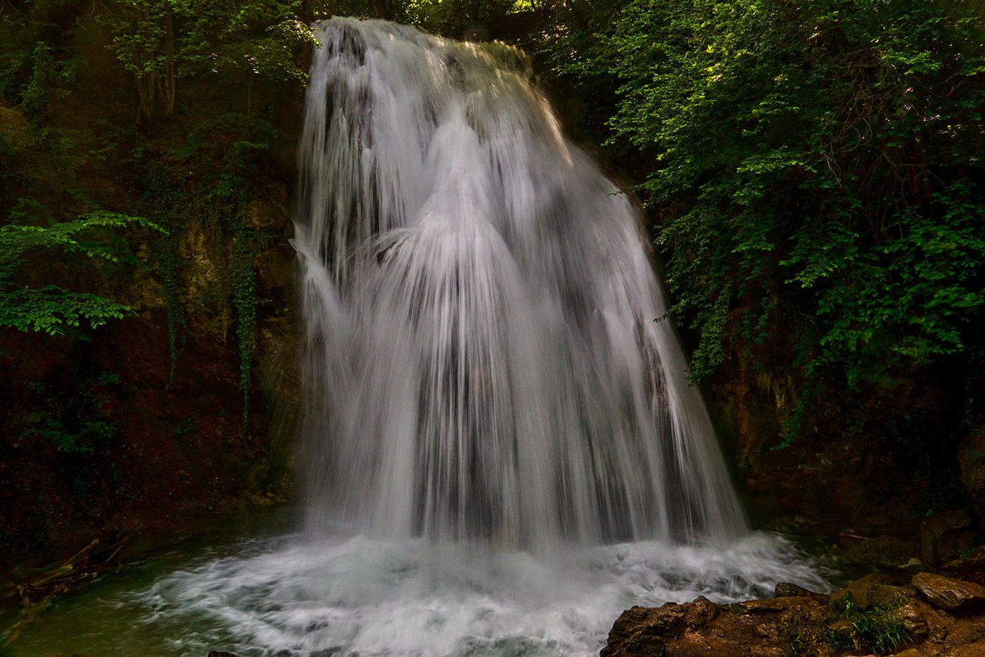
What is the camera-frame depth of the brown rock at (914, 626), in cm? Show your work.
Opposite edges: (902, 606), (924, 638)
Real size across the line of sight: about 31.2 cm
Size in the image = sqrt((924 - 902)^2 + (638 - 606)^2) = 39 px
Focal length: about 510 px
Distance from the camera = focal length * real size / size in the image = 510 * 31.2 / 39 = 408.0 cm
